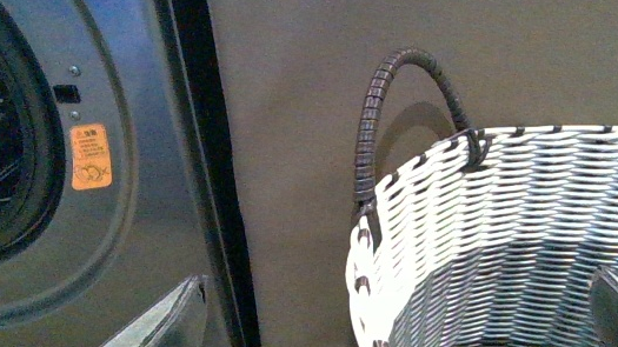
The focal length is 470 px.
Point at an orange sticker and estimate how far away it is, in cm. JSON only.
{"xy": [92, 160], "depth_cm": 41.3}
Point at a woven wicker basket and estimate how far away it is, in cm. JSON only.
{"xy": [479, 245], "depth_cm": 44.6}
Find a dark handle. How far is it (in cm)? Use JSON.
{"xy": [403, 57], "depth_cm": 30.3}
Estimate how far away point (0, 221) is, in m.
0.453
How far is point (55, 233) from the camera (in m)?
0.457
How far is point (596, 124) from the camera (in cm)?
40.5
